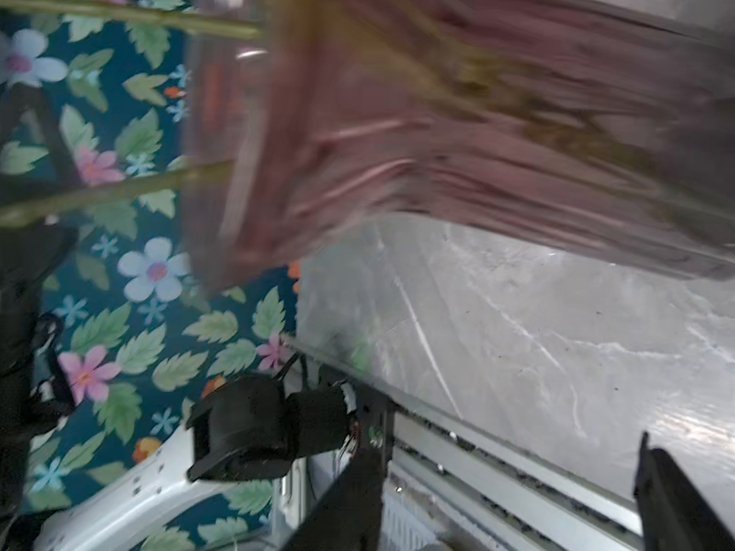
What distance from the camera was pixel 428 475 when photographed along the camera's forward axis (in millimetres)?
438

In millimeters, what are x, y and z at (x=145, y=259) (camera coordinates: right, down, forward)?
(-306, -31, 816)

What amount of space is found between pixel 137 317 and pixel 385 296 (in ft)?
1.473

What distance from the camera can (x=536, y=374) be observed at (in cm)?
31.3

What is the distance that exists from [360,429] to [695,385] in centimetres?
38.5

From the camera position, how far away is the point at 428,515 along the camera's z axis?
43.0cm

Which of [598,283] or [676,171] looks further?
[598,283]

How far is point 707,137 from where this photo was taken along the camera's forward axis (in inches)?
4.61

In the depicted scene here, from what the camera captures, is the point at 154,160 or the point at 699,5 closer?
the point at 699,5

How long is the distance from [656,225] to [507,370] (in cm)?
22.5

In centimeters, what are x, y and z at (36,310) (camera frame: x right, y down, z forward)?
(-19.8, 1.5, 37.7)

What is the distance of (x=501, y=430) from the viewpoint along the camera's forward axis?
0.348 m

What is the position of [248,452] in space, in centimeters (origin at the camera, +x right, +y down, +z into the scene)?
(-9.6, 14.4, 49.9)

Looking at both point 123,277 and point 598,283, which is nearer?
point 598,283

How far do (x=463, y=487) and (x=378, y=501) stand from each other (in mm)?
322

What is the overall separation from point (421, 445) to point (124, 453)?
0.533 meters

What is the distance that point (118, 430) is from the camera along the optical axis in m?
0.823

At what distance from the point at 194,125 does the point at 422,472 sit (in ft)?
1.254

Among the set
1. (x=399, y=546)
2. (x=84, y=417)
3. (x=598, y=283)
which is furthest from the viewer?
(x=84, y=417)

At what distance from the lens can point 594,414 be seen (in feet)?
0.881

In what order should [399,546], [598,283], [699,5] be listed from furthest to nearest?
[399,546], [598,283], [699,5]

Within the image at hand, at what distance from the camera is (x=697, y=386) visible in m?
0.207

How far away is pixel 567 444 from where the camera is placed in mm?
289
